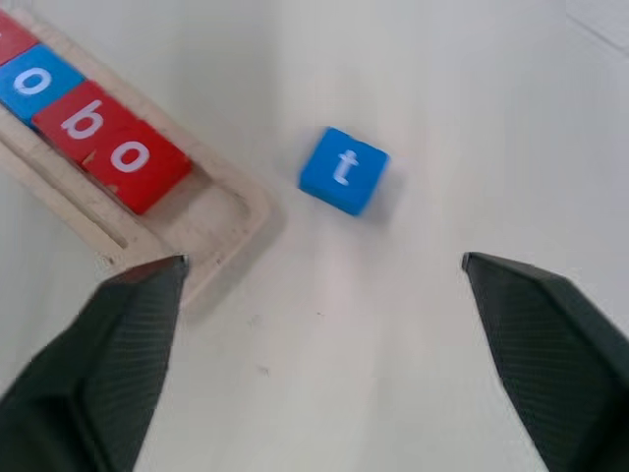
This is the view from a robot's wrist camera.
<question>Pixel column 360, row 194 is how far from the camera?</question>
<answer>16.6 cm</answer>
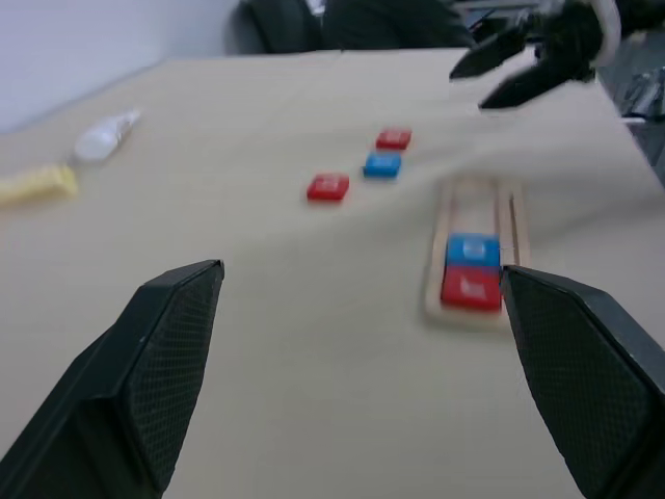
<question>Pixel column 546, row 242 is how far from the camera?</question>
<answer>27.4 cm</answer>
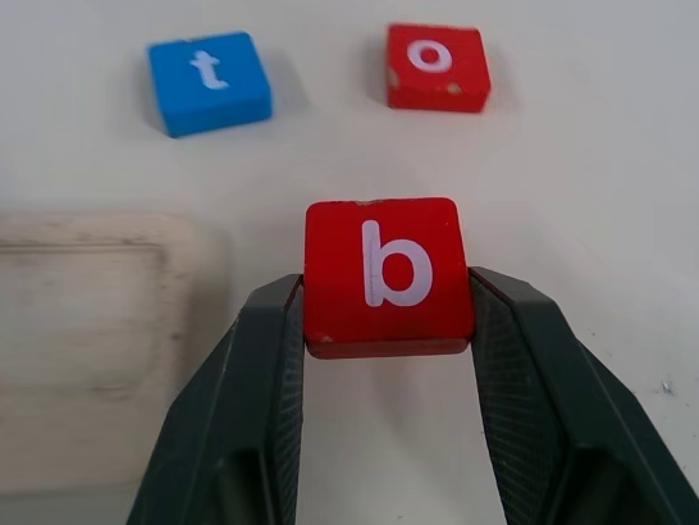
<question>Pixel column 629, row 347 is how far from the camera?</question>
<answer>12.2 cm</answer>
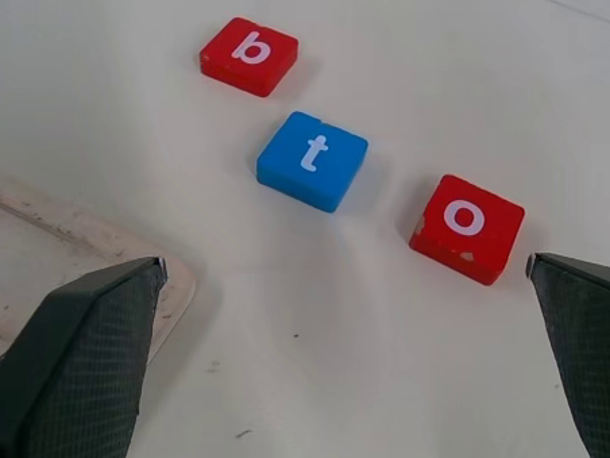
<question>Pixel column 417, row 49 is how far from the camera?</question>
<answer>24.2 cm</answer>
